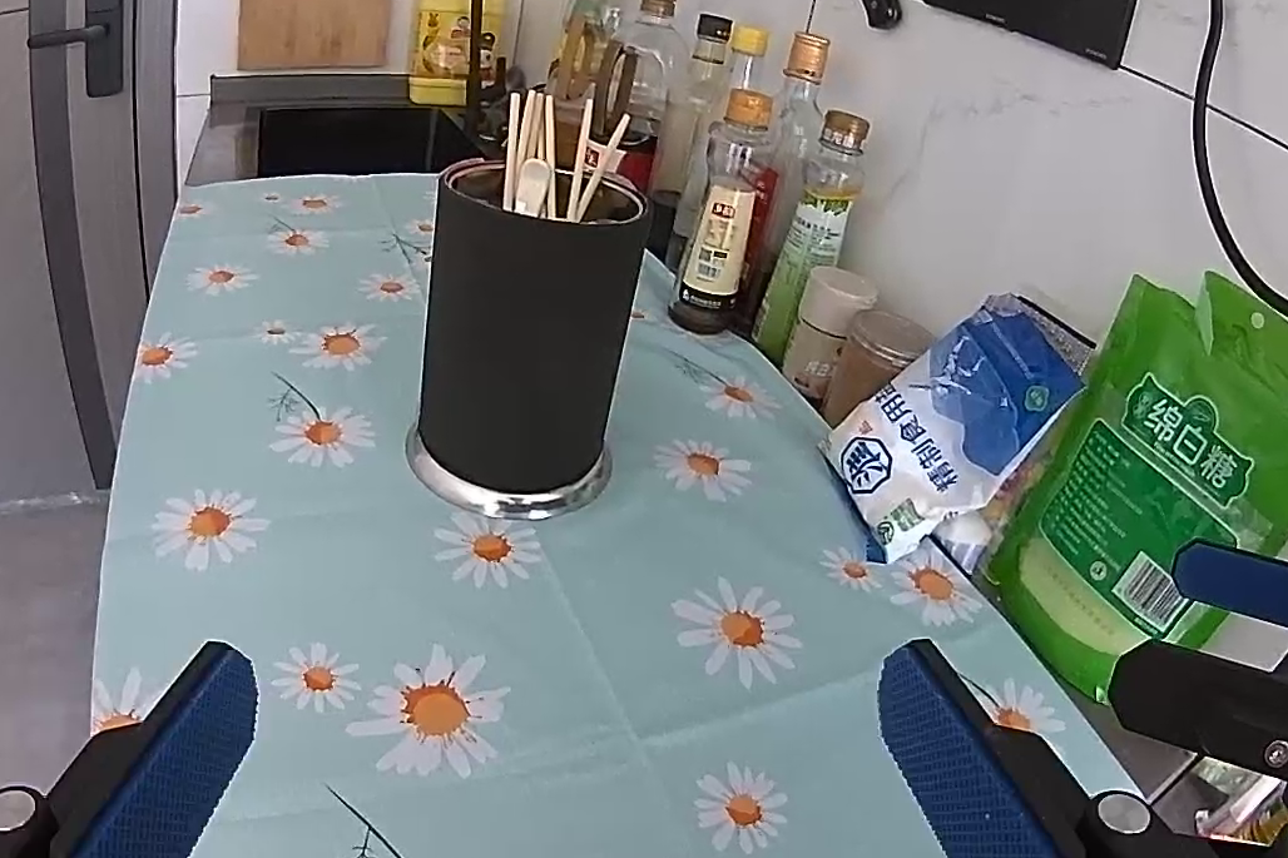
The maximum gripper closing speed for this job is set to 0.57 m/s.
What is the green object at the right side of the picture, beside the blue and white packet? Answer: A green plastic bag with Chinese lettering
Planning a pinch grasp on the black utensil holder at (526, 338): how wide is it (cm)? Reply in plain English. Answer: About 9.9 centimeters.
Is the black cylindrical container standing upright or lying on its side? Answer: Standing upright
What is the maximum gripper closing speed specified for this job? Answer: 0.57 m/s
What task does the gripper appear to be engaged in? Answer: The gripper appears to be approaching the items on the kitchen counter, possibly to handle the black container.
the small white spoon at (534, 186) or the counter at (571, 674) nearer to camera
Reply in plain English. Answer: The counter is closer to the camera.
